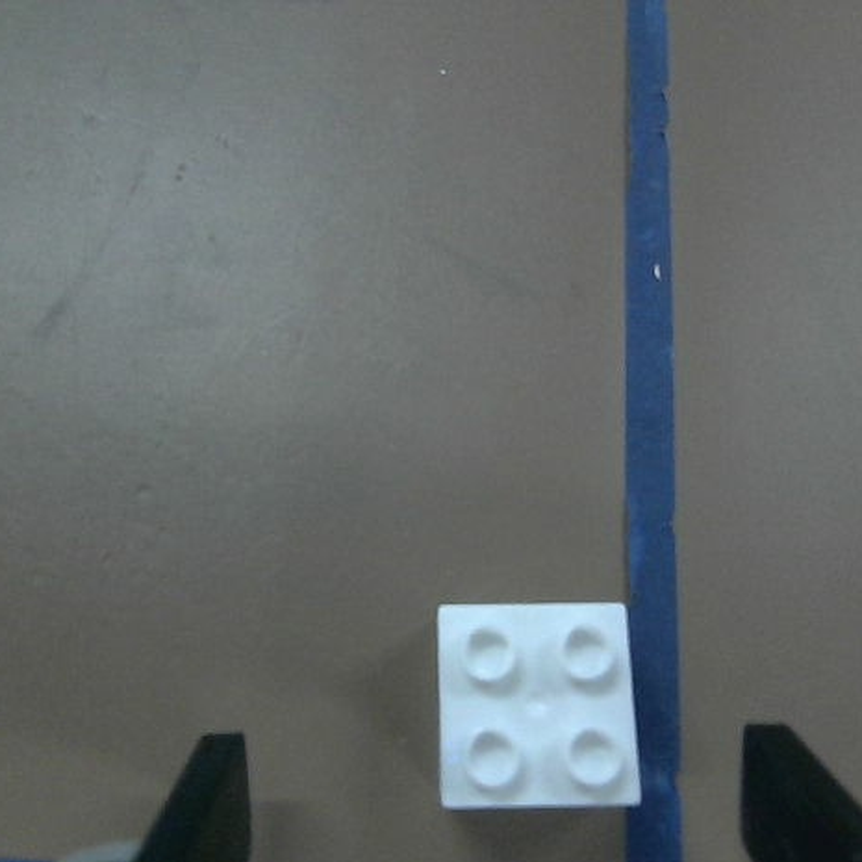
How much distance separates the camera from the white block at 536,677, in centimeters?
Maybe 14.0 centimeters.
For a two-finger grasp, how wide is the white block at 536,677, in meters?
I'd put it at 0.031 meters.
